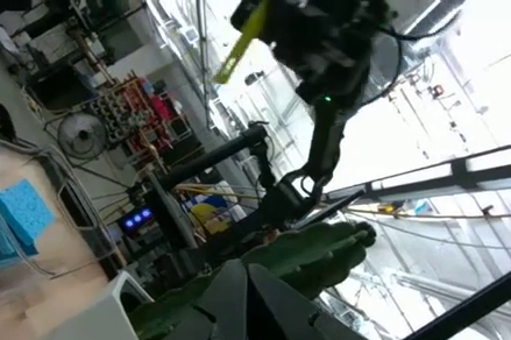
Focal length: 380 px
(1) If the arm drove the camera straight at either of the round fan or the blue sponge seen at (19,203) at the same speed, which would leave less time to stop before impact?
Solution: the blue sponge
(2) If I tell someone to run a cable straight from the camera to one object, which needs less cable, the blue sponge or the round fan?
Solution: the blue sponge
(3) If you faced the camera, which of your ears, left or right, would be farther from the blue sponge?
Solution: left
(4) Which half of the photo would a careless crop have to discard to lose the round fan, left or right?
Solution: left
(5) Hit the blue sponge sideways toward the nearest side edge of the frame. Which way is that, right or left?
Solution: left
